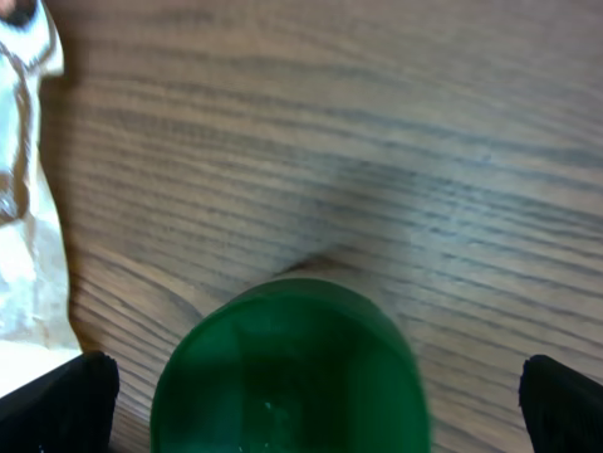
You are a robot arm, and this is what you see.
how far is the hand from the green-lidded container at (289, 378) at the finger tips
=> about 0.4 inches
